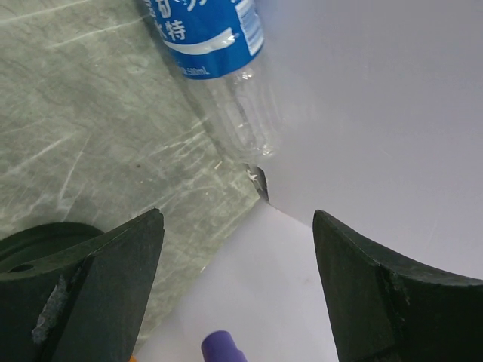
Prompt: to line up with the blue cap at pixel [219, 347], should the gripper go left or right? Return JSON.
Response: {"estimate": "left"}

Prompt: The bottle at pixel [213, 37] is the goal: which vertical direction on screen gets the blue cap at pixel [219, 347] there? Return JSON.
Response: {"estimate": "up"}

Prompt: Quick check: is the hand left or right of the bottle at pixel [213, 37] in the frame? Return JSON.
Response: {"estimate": "right"}

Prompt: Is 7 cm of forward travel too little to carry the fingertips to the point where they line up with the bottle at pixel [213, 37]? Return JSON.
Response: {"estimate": true}

